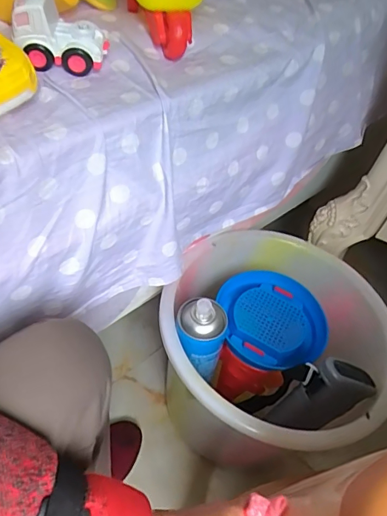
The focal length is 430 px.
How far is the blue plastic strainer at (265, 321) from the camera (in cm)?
62.0
